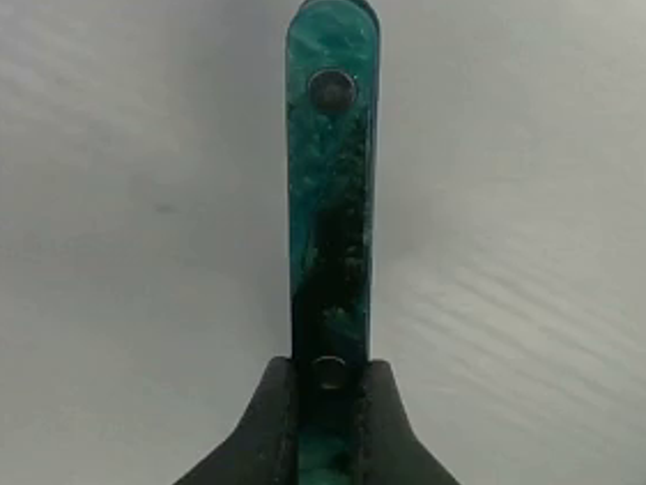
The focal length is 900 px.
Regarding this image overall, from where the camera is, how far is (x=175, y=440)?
0.606 feet

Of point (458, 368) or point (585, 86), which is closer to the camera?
point (585, 86)

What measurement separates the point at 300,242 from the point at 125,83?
0.05m

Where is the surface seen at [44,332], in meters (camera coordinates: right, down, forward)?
(-0.053, 0.017, 0.175)

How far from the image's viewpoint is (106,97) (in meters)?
0.16

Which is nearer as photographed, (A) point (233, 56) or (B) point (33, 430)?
(A) point (233, 56)

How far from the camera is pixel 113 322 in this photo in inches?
6.88

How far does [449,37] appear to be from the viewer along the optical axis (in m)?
0.16

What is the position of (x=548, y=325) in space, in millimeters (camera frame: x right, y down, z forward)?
(45, 17, 176)

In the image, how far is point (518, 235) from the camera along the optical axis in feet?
0.56

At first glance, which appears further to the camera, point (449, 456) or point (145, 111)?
point (449, 456)

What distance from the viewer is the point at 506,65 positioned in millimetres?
158

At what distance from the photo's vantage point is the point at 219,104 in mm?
160

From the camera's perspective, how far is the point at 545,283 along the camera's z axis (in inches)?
6.82

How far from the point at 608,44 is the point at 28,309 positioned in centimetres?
11.8

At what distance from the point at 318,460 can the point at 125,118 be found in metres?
0.08

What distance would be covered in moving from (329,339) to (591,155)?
0.07m

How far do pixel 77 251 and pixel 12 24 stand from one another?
0.04m

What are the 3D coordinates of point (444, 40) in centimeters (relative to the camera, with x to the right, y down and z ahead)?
(2.1, -3.5, 15.6)

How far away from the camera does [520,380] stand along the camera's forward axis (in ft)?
0.59

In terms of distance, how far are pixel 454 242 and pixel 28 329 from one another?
0.273 ft
